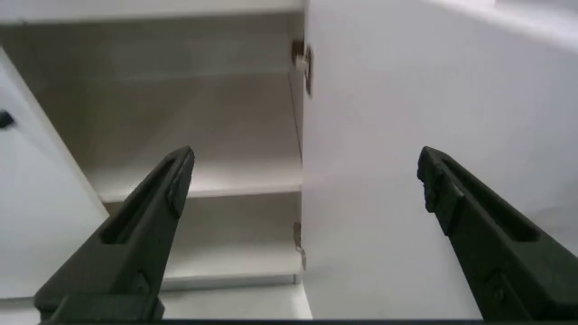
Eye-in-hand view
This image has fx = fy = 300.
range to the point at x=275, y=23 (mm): 695
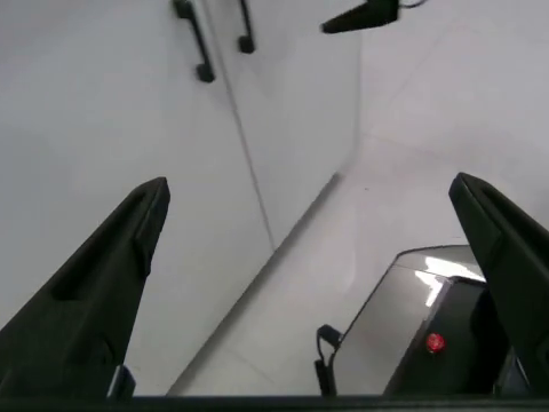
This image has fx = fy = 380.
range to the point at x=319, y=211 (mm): 1002
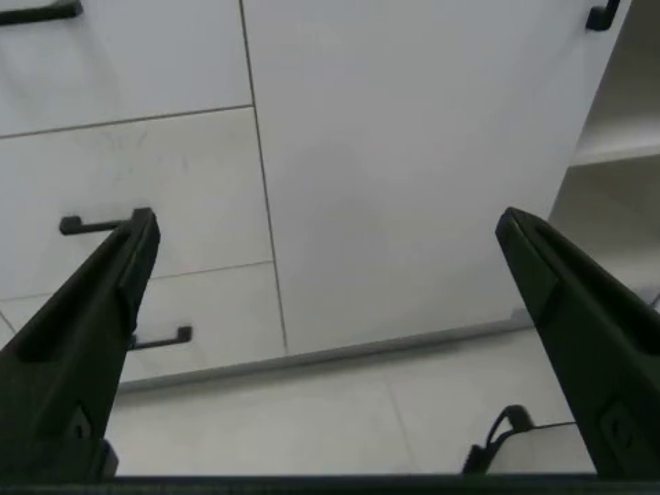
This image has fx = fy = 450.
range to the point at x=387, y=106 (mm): 492
